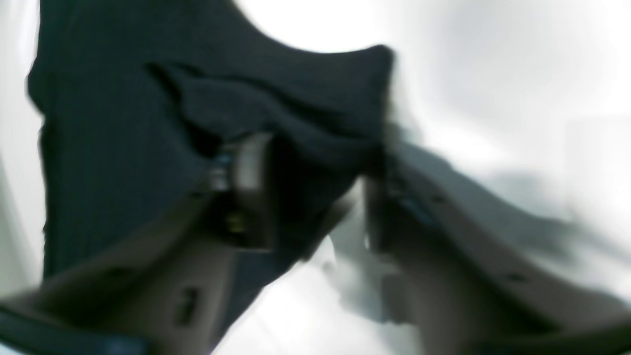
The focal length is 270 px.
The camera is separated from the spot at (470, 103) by 4.4 in.
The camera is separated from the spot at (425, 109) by 4.7 in.
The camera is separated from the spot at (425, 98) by 4.7 in.
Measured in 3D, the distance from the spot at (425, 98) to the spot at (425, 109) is 0.2 in.
